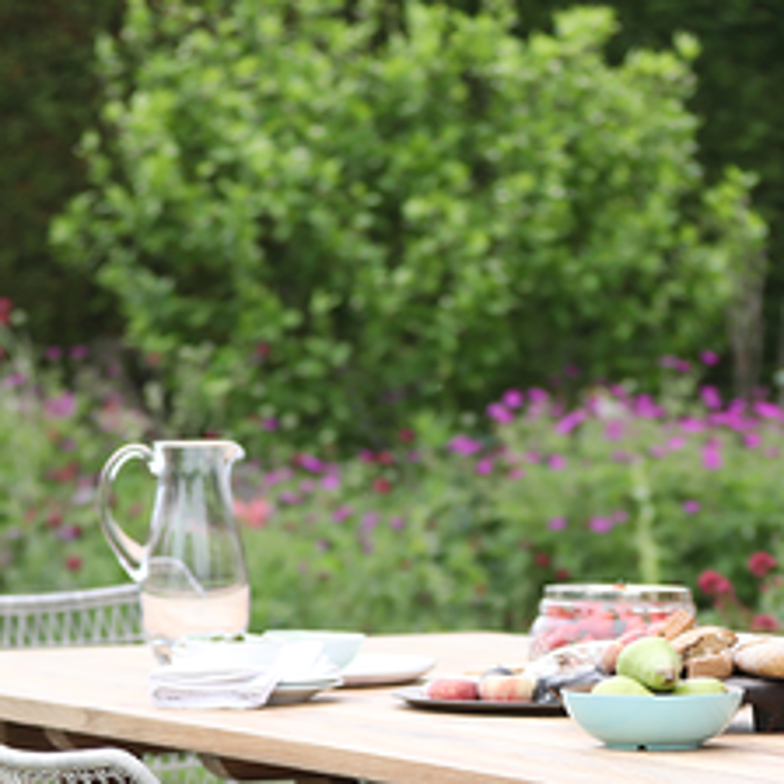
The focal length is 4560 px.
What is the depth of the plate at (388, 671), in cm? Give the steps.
Edges: (344, 673), (434, 668)
Physical span ≈ 12.7 cm
Apparent span = √((434 - 344)² + (673 - 668)²) = 90 px
Depth = focal length · physical span / apparent span = 4560 · 12.7 / 90 = 643.5 cm
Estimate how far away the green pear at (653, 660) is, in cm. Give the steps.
Edges: (615, 664), (682, 665)
Physical span ≈ 7.6 cm
Apparent span = √((682 - 615)² + (665 - 664)²) = 67 px
Depth = focal length · physical span / apparent span = 4560 · 7.6 / 67 = 517.3 cm
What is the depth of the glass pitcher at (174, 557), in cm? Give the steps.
Edges: (172, 441), (172, 640)
Physical span ≈ 27.1 cm
Apparent span = 640 - 441 = 199 px
Depth = focal length · physical span / apparent span = 4560 · 27.1 / 199 = 621.0 cm
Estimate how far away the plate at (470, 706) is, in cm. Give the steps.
Edges: (399, 700), (564, 708)
Physical span ≈ 20.7 cm
Apparent span = √((564 - 399)² + (708 - 700)²) = 165 px
Depth = focal length · physical span / apparent span = 4560 · 20.7 / 165 = 572.1 cm
